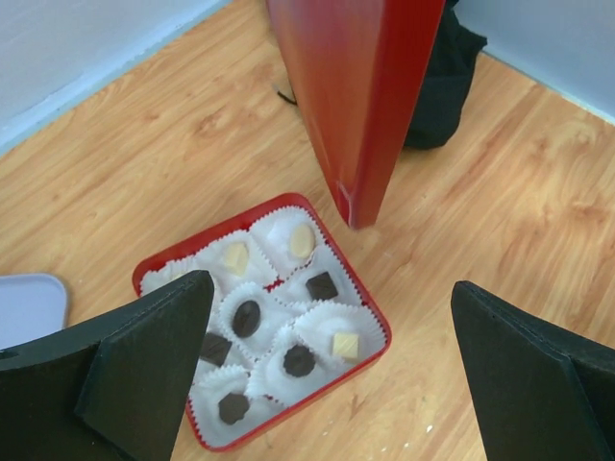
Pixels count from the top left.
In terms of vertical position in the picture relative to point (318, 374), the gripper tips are further up.
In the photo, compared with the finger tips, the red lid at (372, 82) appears higher.
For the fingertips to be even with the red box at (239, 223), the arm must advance 20 cm.
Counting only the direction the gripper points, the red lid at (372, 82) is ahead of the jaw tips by 3 cm.
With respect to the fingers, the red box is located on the left.
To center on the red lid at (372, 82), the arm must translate right.
